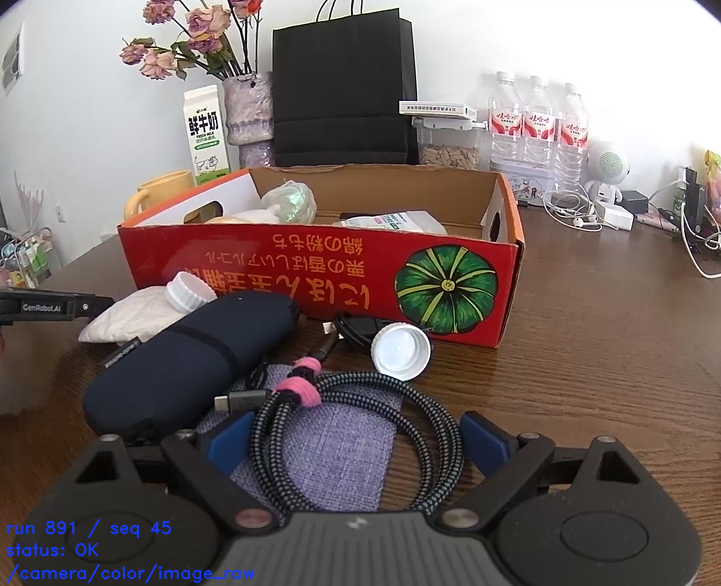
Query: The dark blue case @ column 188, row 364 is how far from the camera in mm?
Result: 154 millimetres
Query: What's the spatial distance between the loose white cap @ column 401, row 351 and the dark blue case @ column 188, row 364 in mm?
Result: 111 millimetres
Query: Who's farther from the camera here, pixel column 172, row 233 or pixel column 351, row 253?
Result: pixel column 172, row 233
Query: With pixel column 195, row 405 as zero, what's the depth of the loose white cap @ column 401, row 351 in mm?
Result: 40 millimetres
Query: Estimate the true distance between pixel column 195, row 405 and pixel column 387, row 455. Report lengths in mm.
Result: 92 millimetres
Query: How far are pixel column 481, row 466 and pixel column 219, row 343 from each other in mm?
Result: 136 millimetres
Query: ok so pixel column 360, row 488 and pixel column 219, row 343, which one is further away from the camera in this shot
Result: pixel column 219, row 343
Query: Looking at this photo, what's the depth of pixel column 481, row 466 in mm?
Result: 109 millimetres
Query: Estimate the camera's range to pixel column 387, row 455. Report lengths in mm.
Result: 146 millimetres
